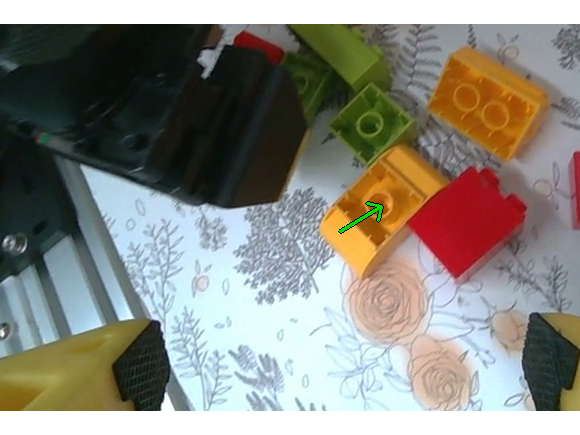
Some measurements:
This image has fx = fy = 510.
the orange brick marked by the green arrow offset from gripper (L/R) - 0.8 in right.
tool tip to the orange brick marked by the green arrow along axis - 5.2 in.
